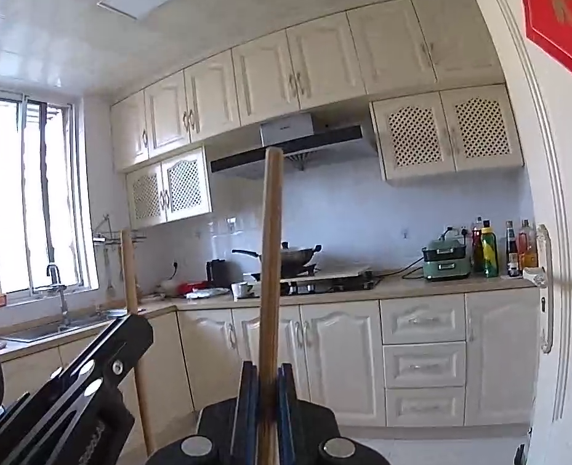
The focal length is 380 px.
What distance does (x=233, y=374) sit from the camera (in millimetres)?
2040

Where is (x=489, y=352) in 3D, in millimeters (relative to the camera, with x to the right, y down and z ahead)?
(925, 510, 1485)

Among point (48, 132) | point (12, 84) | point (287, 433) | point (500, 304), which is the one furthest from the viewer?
point (48, 132)

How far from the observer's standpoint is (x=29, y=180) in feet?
6.661

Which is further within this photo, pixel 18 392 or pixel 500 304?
pixel 500 304

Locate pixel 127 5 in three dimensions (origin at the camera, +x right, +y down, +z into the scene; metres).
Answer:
(-0.756, -1.157, 1.542)

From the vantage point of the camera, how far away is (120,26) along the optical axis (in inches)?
67.13

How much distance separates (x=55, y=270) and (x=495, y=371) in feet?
8.043

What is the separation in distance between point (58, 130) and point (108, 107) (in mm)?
455

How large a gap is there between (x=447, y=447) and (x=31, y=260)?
8.288 feet

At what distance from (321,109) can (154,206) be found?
4.423ft

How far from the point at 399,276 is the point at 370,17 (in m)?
1.436

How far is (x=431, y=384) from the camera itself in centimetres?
159.7

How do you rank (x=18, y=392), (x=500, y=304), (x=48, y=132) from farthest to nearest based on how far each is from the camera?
1. (x=48, y=132)
2. (x=500, y=304)
3. (x=18, y=392)

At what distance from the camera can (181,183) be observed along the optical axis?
8.086ft

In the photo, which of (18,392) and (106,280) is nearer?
(18,392)

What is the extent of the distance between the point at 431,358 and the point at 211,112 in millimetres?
1829

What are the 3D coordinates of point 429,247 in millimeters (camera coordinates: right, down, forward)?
(705, 63, 1789)

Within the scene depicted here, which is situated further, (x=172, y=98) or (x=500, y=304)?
(x=172, y=98)

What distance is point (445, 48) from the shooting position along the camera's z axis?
5.507 feet

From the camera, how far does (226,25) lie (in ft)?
6.342

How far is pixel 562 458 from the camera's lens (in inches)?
18.36

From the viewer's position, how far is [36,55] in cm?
168.9
